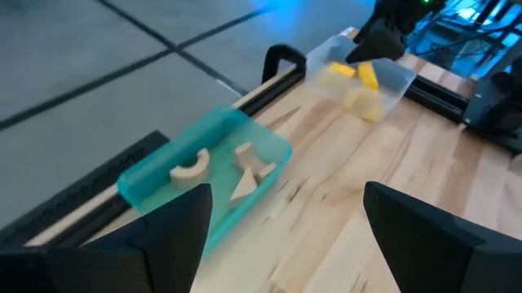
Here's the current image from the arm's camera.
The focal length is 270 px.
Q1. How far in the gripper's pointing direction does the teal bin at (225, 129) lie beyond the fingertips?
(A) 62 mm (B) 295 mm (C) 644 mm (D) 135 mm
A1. B

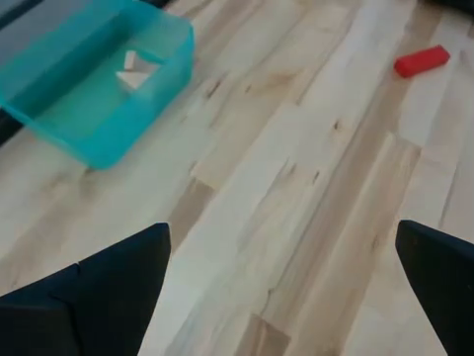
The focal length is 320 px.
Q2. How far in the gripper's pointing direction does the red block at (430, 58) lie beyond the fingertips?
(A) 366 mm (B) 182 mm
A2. A

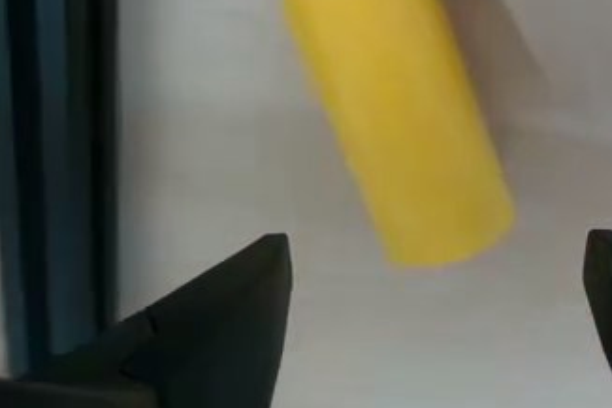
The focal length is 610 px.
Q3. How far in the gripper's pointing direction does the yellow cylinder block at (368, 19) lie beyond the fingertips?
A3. 19 mm.

